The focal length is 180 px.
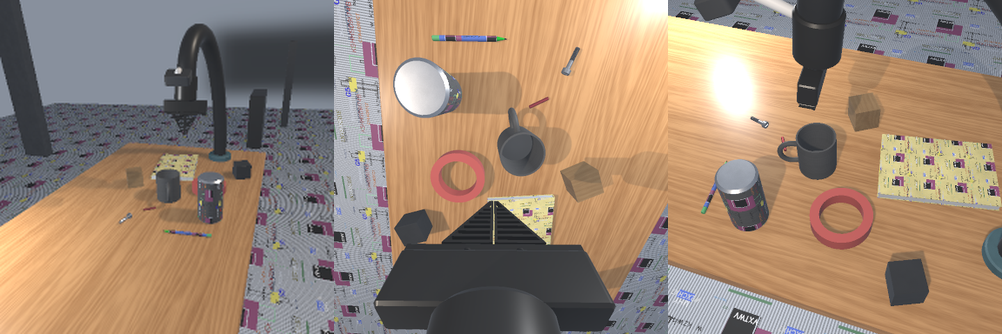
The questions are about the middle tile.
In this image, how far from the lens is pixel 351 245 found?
3.785ft

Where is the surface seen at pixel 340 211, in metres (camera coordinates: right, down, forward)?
(-1.030, 0.284, 1.060)

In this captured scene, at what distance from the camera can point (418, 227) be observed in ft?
1.150

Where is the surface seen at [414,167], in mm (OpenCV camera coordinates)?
(-184, 0, 356)

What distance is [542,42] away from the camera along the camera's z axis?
300 millimetres

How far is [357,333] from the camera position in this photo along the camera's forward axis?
4.864 feet

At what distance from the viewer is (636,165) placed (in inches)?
15.64

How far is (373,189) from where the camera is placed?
3.361ft

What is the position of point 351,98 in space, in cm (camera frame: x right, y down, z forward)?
(-76.7, -34.9, 84.6)

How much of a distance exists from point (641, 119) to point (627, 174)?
4.56 inches

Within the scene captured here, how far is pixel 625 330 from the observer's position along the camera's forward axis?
5.651 ft

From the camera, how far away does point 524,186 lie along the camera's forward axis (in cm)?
39.3

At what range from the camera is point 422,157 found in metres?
0.351

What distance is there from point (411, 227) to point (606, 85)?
1.527ft
